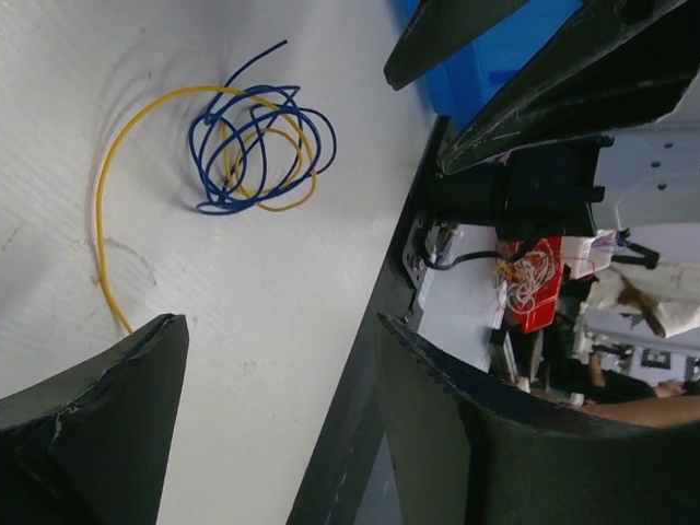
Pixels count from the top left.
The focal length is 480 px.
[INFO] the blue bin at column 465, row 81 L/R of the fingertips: Right
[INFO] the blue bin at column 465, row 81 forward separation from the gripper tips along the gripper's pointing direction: 29.5 centimetres
